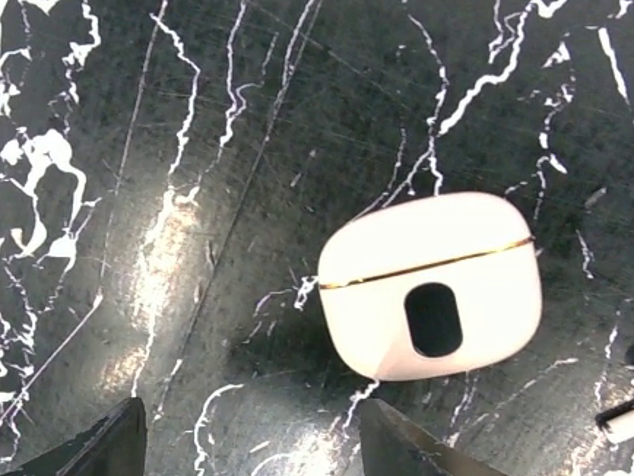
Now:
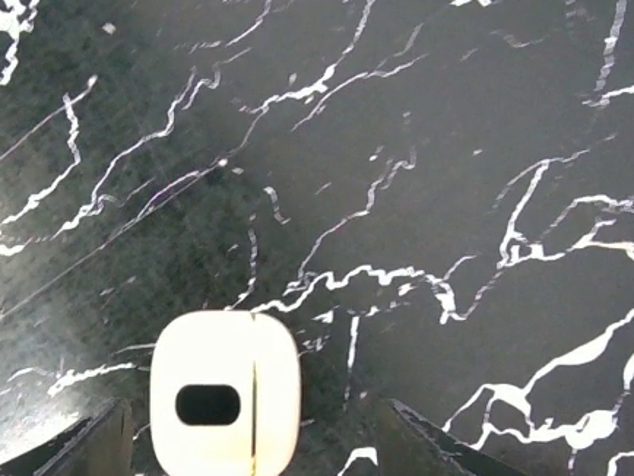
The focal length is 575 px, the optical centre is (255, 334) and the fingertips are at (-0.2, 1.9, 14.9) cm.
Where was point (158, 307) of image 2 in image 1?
[354, 165]
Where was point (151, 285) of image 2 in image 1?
[335, 147]
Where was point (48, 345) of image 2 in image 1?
[270, 263]
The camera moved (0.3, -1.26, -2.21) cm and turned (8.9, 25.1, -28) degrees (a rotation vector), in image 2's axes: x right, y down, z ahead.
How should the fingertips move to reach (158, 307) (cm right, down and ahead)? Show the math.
Same point in image 1: (354, 165)
Lens distortion: small
Corrected for the turn = (354, 165) rotated by (-8.9, -25.1, 28) degrees = (153, 260)
Parallax in y = 260 - 307 = -47 px
Pixels from centre = 260 - 334 = -74 px
Depth = (focal length * move down - pixels from centre * move ahead) / parallax = (575 * (-1.26) - (-74) * (-2.21)) / (-47) = (-724.5 - 163.54) / (-47) = -888.04 / (-47) = 18.9 cm
Right of the camera = (x - centre x) * depth / focal length = (158 - 255) * 18.9 / 575 = -3.2 cm
Down from the camera = (y - centre y) * depth / focal length = (307 - 334) * 18.9 / 575 = -0.9 cm
Offset = (right, down, depth) - fingertips = (-3.2, -0.9, 18.9) - (-0.2, 1.9, 14.9) = (-3.0, -2.8, 4.0) cm
Between the fingers? no
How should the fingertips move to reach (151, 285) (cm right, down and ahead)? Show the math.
Same point in image 1: (335, 147)
Lens distortion: small
Corrected for the turn = (335, 147) rotated by (-8.9, -25.1, 28) degrees = (146, 236)
Parallax in y = 236 - 285 = -49 px
Pixels from centre = 236 - 334 = -98 px
Depth = (focal length * move down - pixels from centre * move ahead) / parallax = (575 * (-1.26) - (-98) * (-2.21)) / (-49) = (-724.5 - 216.58) / (-49) = -941.08 / (-49) = 19.2 cm
Right of the camera = (x - centre x) * depth / focal length = (151 - 255) * 19.2 / 575 = -3.5 cm
Down from the camera = (y - centre y) * depth / focal length = (285 - 334) * 19.2 / 575 = -1.6 cm
Offset = (right, down, depth) - fingertips = (-3.5, -1.6, 19.2) - (-0.2, 1.9, 14.9) = (-3.3, -3.5, 4.3) cm
Between the fingers? no
